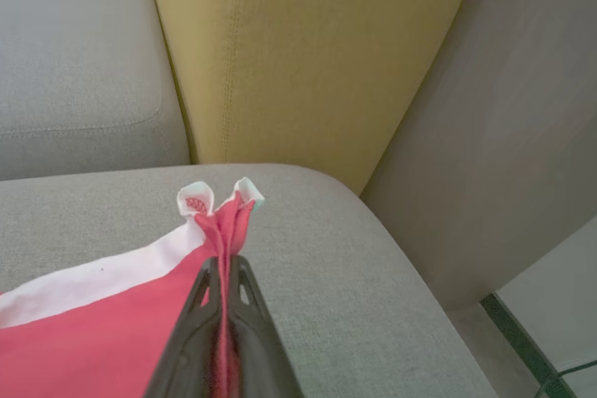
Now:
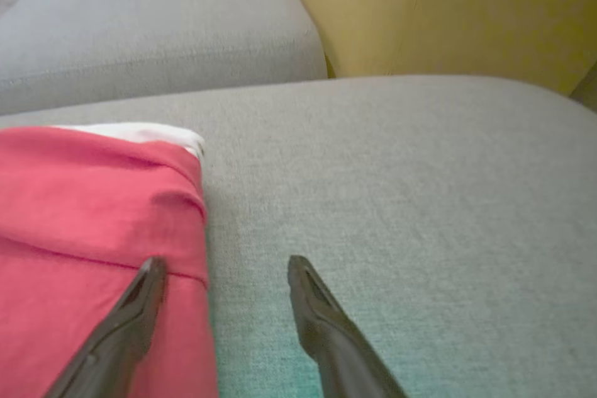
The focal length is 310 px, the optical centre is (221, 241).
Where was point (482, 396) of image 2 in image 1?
out of view
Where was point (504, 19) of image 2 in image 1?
[302, 115]
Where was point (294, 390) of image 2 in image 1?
out of view
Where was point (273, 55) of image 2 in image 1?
[125, 131]
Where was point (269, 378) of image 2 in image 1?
out of view
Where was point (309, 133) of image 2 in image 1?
[94, 241]
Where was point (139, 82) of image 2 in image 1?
out of view
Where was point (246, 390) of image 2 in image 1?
out of view
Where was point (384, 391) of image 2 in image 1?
on the gripper
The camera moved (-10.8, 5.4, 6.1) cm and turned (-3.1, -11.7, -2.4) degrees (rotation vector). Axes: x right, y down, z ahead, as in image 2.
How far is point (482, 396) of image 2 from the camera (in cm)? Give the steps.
In image 1: out of view, so can't triangulate
Depth ≈ 10.7 cm
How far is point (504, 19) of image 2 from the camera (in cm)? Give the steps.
In image 1: (302, 115)
Lens distortion: too large to triangulate
Depth ≈ 31.1 cm
